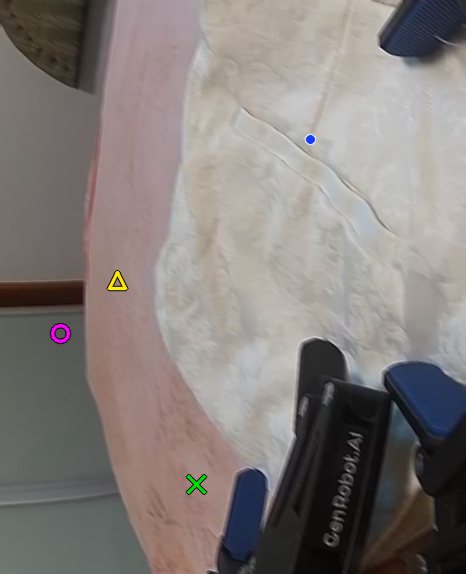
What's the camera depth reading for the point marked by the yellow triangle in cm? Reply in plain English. Roughly 53.9 centimetres.
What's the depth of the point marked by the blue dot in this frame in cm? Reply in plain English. Estimated at 17.7 centimetres.
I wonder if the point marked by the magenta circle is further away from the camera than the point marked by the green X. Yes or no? Yes
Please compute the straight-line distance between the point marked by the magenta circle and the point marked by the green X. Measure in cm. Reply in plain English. Around 128.5 centimetres.
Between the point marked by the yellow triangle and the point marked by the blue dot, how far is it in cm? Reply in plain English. ~40.1 centimetres
